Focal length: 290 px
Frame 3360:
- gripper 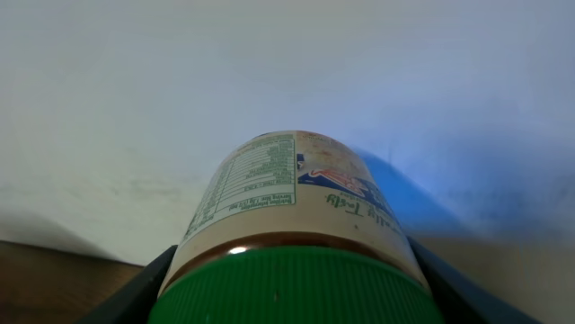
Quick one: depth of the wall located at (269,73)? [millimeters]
Approximately 119 mm

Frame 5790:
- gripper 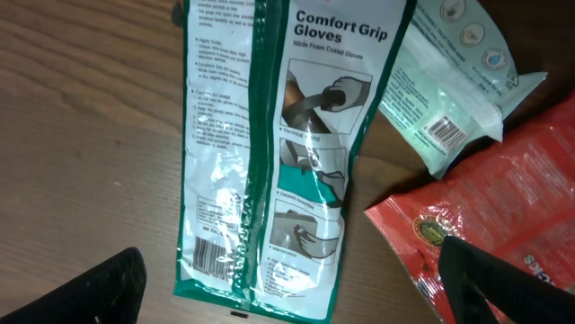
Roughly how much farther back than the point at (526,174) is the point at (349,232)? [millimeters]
Approximately 55 mm

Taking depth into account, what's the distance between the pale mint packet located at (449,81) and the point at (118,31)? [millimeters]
Approximately 221 mm

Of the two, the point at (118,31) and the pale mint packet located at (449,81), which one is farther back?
The point at (118,31)

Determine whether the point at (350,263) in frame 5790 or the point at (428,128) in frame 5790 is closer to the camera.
The point at (428,128) in frame 5790

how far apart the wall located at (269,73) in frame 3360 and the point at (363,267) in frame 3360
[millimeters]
Approximately 86 mm

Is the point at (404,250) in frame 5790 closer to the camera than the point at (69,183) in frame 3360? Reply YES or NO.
YES

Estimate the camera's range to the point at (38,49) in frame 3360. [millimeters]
Approximately 151 mm

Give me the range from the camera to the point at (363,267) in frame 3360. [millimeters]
Approximately 59 mm

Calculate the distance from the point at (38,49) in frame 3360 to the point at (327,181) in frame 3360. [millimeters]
Approximately 171 mm

